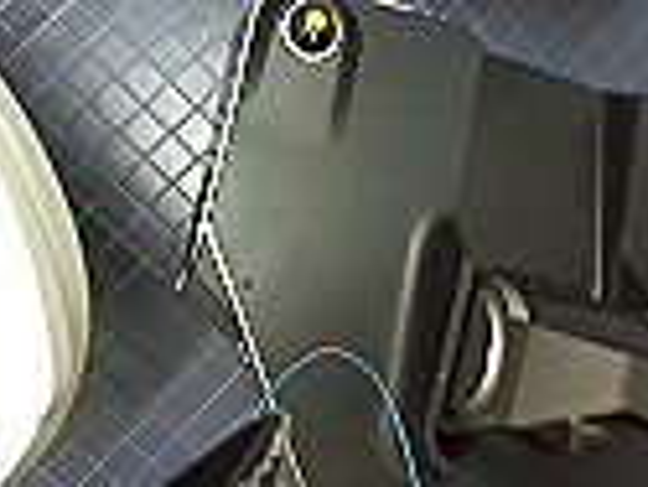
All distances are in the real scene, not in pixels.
The spot at pixel (147, 178) lies at a distance from the spot at pixel (344, 137) of about 339 millimeters.
Measured from the camera, the closer of the spot at pixel (324, 64) and the spot at pixel (158, 90) is the spot at pixel (324, 64).
Along the camera's viewing axis, the spot at pixel (360, 432) is 402 millimeters out.
Between the spot at pixel (344, 137) and the spot at pixel (562, 391), the one more in the foreground is the spot at pixel (562, 391).
Given the spot at pixel (147, 178) and the spot at pixel (567, 183), the farther one from the lens is the spot at pixel (147, 178).
From the spot at pixel (567, 183) to the spot at pixel (158, 90) it is 536 millimeters.
From the spot at pixel (360, 432) to the spot at pixel (324, 64) it is 333 millimeters.
